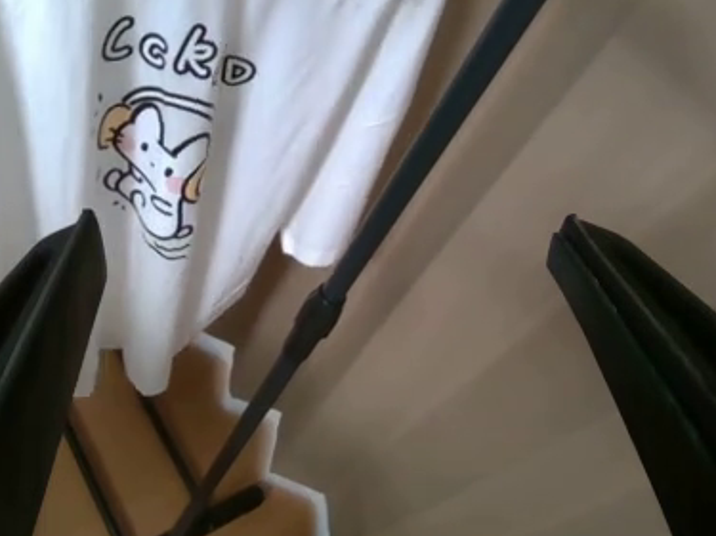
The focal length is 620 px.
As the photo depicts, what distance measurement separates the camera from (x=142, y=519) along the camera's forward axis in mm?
1023

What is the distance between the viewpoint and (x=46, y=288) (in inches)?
4.69

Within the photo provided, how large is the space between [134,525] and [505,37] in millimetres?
1004

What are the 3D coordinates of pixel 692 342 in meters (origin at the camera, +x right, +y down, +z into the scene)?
(0.063, 0.014, 0.125)

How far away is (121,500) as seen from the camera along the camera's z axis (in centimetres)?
102.2

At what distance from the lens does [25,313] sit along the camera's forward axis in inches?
4.42

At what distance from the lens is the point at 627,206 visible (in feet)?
1.776

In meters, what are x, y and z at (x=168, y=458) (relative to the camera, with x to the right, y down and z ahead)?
(-0.351, 0.354, 1.099)

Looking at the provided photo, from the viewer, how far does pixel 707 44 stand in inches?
16.93

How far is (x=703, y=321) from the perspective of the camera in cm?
12.4

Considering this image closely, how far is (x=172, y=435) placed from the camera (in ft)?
3.690

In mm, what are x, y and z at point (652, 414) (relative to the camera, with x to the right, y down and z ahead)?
(57, 29, 126)

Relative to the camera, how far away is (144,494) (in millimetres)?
1045
